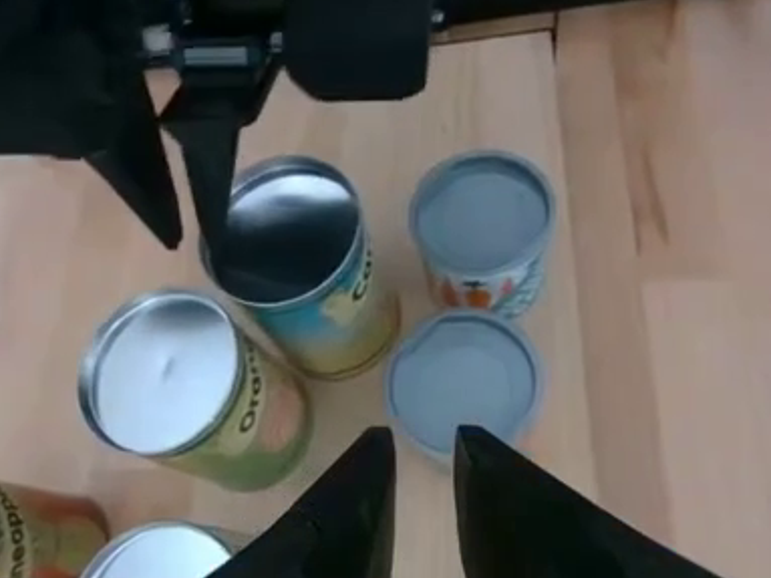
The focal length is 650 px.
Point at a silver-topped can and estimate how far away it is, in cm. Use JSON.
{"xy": [482, 212], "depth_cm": 29.6}
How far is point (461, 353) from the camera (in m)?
0.28
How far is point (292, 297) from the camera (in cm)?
24.9
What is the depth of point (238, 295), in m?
0.26
